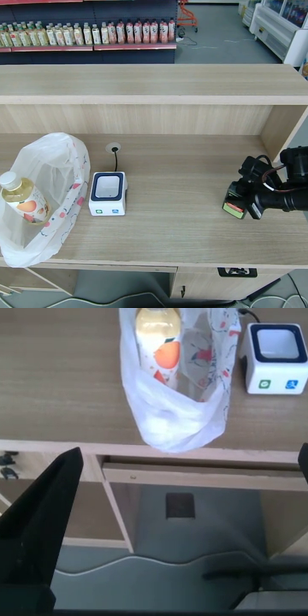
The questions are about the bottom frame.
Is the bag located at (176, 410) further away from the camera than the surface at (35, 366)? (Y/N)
N
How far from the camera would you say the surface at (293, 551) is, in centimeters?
84.2
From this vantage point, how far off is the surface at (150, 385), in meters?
0.331
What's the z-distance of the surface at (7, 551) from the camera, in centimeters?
7.7
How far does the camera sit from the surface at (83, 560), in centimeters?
101.2
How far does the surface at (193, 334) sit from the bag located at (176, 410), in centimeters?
30.4
